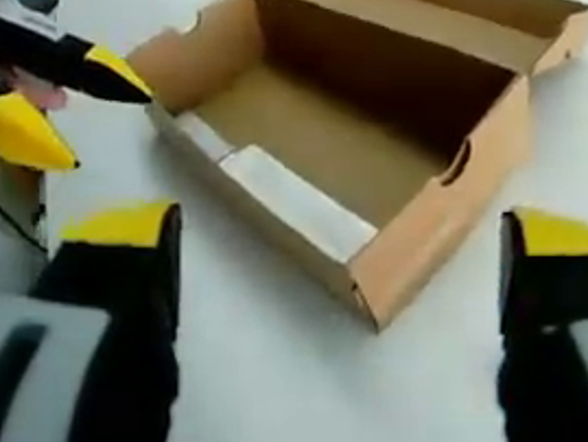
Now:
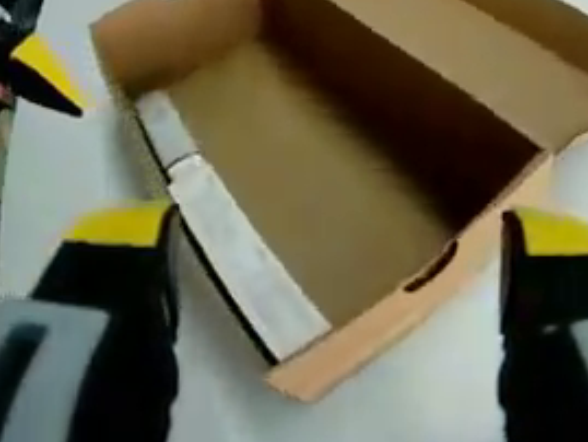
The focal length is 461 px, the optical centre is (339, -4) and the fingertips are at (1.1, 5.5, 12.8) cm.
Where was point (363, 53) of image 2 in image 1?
[367, 45]
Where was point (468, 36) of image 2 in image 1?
[445, 26]
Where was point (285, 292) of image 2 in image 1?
[337, 216]
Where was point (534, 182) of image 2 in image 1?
[515, 99]
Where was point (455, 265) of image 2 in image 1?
[473, 165]
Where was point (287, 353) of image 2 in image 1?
[349, 255]
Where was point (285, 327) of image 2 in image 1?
[342, 239]
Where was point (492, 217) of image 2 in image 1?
[492, 126]
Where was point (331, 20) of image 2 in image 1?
[331, 27]
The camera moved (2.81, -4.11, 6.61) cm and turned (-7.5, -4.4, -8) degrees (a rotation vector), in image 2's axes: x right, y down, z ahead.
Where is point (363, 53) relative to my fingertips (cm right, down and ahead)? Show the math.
Same point in image 1: (367, 45)
Lens distortion: small
Corrected for the turn = (367, 45) rotated by (7.5, 4.4, 8) degrees = (400, -9)
Parallax in y = -9 - 53 = -62 px
Pixels from centre = -9 - (-4) = -5 px
Depth = (focal length × move down - pixels from centre × move ahead) / parallax = (461 × (-4.11) - (-5) × 6.61) / (-62) = (-1894.71 - (-33.05)) / (-62) = -1861.66 / (-62) = 30.0 cm
Right of the camera = (x - centre x) × depth / focal length = (363 - 339) × 30.0 / 461 = 1.6 cm
Down from the camera = (y - centre y) × depth / focal length = (53 - (-4)) × 30.0 / 461 = 3.7 cm
From the fingertips = (right, down, depth) - fingertips = (1.6, 3.7, 30.0) - (1.1, 5.5, 12.8) = (0.5, -1.8, 17.2) cm
Between the fingers? no
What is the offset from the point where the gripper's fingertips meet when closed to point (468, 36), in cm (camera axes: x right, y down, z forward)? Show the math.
Same point in image 1: (445, 26)
Lens distortion: small
Corrected for the turn = (445, 26) rotated by (7.5, 4.4, 8) degrees = (482, -17)
Parallax in y = -17 - 36 = -53 px
Pixels from centre = -17 - (-4) = -13 px
Depth = (focal length × move down - pixels from centre × move ahead) / parallax = (461 × (-4.11) - (-13) × 6.61) / (-53) = (-1894.71 - (-85.93)) / (-53) = -1808.78 / (-53) = 34.1 cm
Right of the camera ≈ 9.8 cm
Down from the camera ≈ 3.0 cm
From the fingertips = (right, down, depth) - fingertips = (9.8, 3.0, 34.1) - (1.1, 5.5, 12.8) = (8.7, -2.5, 21.3) cm
Between the fingers? no
